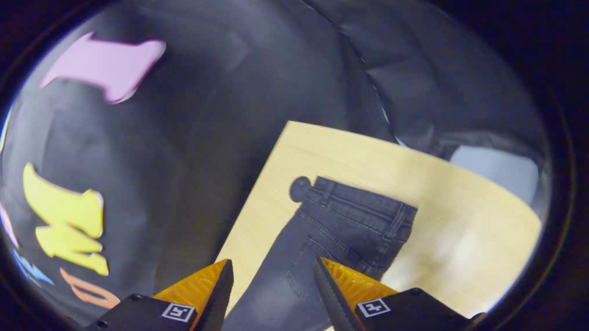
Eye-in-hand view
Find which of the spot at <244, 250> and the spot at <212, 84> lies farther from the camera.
spot at <244, 250>
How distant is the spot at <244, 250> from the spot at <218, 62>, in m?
0.499
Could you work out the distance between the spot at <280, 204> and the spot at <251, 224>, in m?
0.108
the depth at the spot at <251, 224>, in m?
0.421
